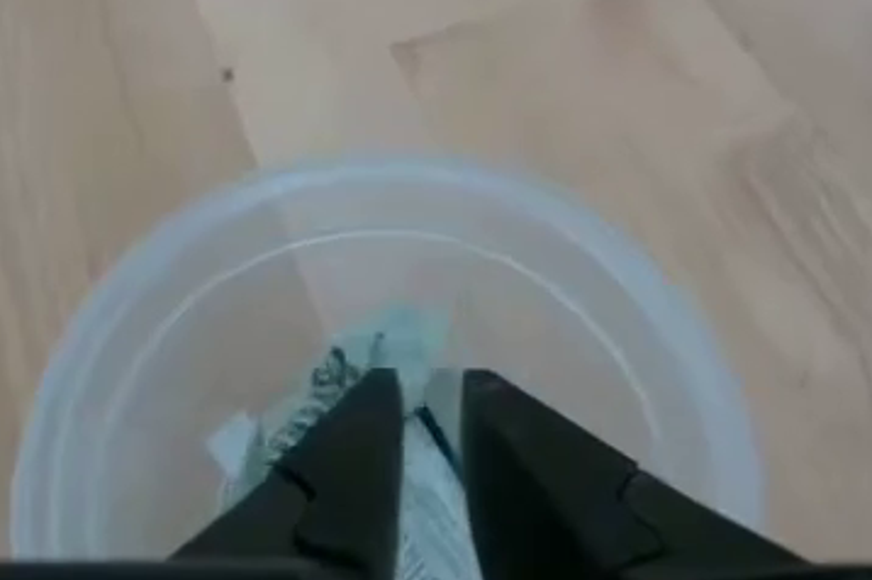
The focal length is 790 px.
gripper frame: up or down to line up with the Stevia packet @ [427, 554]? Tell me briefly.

Move down.

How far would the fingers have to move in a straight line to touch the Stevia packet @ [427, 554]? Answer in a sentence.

The gap between the jaw tips and the Stevia packet @ [427, 554] is about 4.6 centimetres.

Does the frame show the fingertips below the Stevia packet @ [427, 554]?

No.

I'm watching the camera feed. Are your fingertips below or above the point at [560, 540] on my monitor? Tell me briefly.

The fingertips appear above the point at [560, 540] in the frame.

